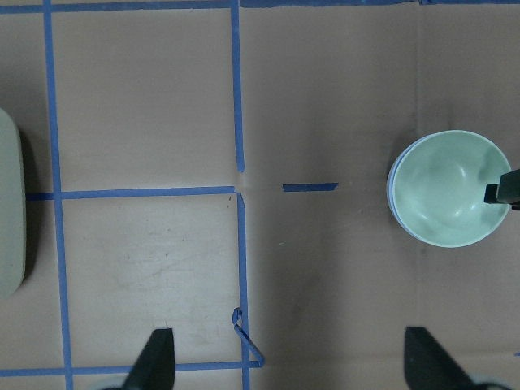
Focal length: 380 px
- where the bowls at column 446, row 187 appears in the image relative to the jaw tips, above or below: above
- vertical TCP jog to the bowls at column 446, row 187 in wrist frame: up by 3.3 centimetres
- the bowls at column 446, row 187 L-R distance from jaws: right by 22.0 centimetres
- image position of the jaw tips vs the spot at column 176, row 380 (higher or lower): higher
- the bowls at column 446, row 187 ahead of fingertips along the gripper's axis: 32.8 centimetres
